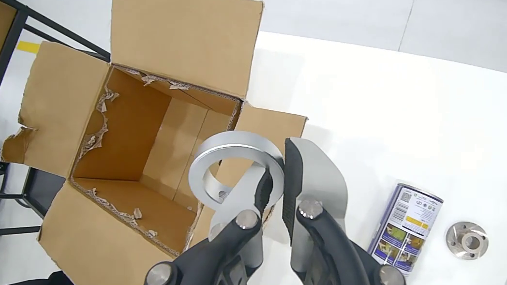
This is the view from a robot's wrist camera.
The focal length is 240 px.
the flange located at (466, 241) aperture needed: 59 mm
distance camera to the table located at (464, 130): 371 mm
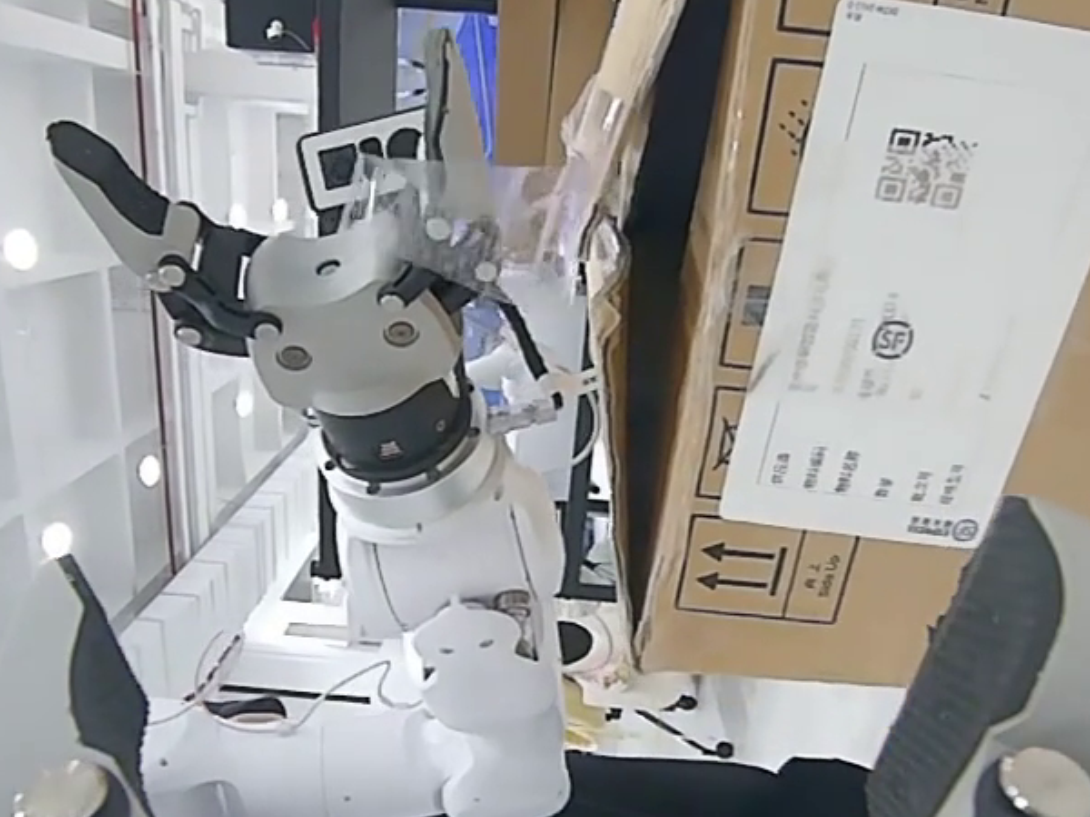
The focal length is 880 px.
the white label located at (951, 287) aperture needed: 79 mm
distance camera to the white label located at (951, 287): 223 mm
